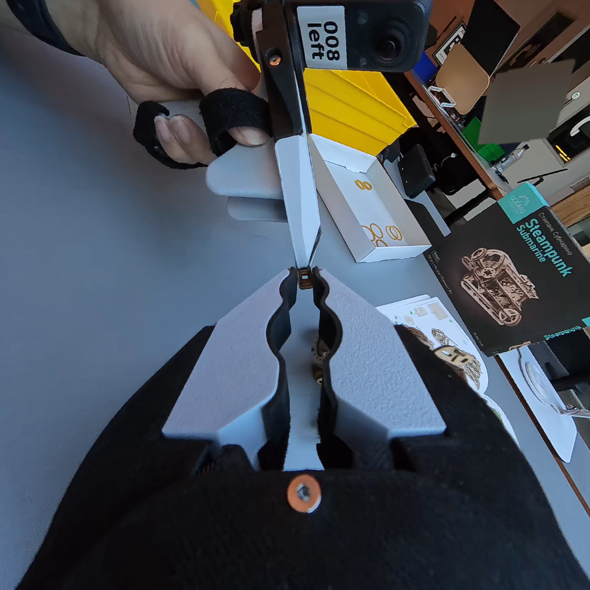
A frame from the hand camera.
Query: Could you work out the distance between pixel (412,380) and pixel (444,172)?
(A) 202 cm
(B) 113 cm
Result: A
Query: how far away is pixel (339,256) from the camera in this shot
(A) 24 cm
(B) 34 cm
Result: B
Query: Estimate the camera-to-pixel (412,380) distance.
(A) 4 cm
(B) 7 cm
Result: B
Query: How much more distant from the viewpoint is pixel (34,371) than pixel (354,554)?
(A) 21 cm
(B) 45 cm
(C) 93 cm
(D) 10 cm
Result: D
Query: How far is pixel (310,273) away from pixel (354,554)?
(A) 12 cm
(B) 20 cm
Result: A
